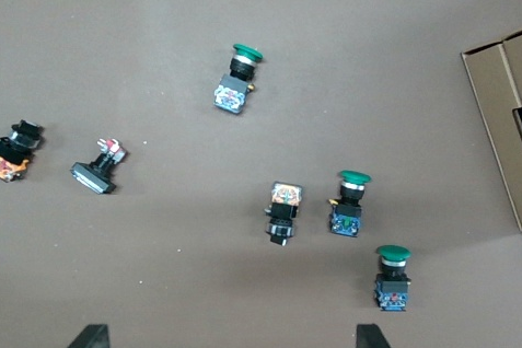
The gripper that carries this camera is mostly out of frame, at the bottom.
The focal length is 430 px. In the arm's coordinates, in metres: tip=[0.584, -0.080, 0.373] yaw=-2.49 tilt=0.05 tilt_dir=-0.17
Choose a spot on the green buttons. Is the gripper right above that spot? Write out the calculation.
Green buttons: pixel (343, 207)
Going straight down, the gripper lands at: (257, 208)
Offset right in the image ≈ 0.107 m
Offset up in the image ≈ 0.003 m
Image right, in the arm's axes = (cos(yaw), sin(yaw)) = (cos(-2.49), sin(-2.49)) = (-0.795, -0.606)
Image up, in the arm's axes = (-sin(yaw), cos(yaw)) = (0.606, -0.795)
Move = offset right × image right + offset up × image up = 0.107 × (-0.795, -0.606) + 0.003 × (0.606, -0.795) = (-0.083, -0.067) m
Goal = tip + move = (0.584, -0.080) + (-0.083, -0.067) = (0.501, -0.147) m
Length of the move = √((-0.083)² + (-0.067)²) = 0.107 m
Lined up (within 0.02 m)? 0.107 ≥ 0.02, so no
